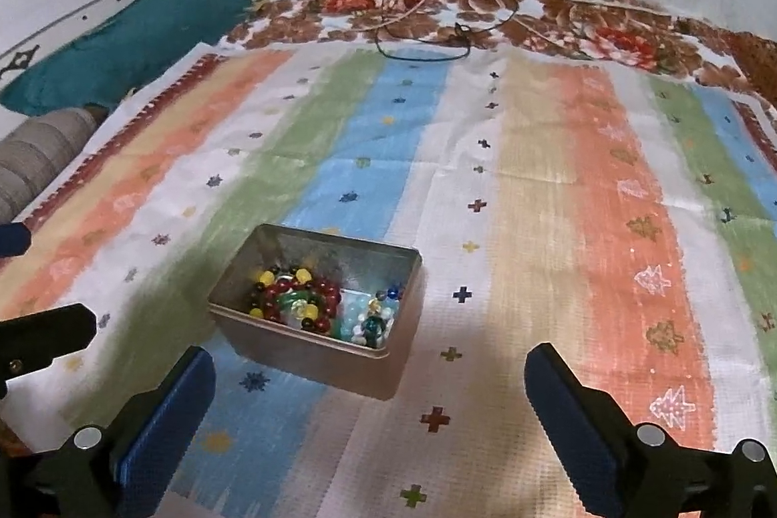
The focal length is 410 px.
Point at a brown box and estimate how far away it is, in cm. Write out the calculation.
Position in the image: (357, 263)
Edge pixels: (295, 374), (334, 235)
Size in the image = √((334 − 295)² + (374 − 235)²) = 144 px
Real size ≈ 11.1 cm
Distance = focal length × real size ÷ size in the image = 410 × 11.1 ÷ 144 = 31.6 cm
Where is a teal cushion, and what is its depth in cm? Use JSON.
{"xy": [123, 55], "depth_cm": 73.4}
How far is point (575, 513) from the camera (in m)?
0.199
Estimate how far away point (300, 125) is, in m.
0.577
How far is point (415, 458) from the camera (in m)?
0.243
